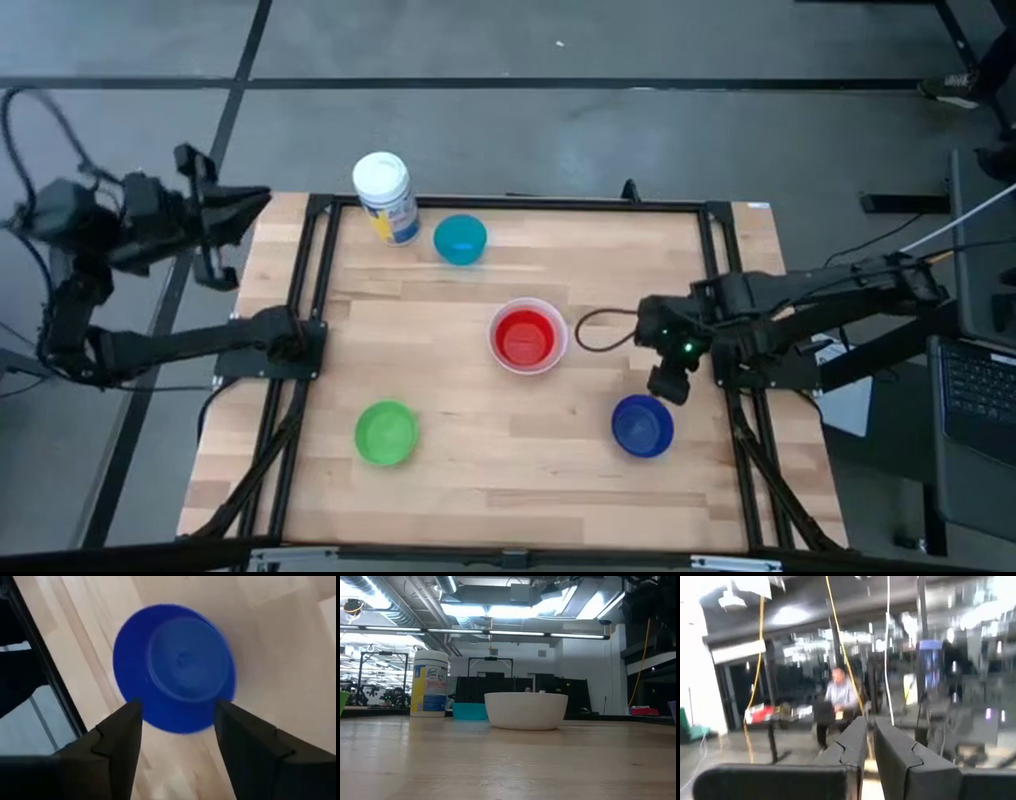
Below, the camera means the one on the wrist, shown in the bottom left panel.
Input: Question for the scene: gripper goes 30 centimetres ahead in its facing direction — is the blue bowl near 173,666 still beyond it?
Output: Nope
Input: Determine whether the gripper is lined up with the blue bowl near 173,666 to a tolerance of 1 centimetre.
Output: Nope
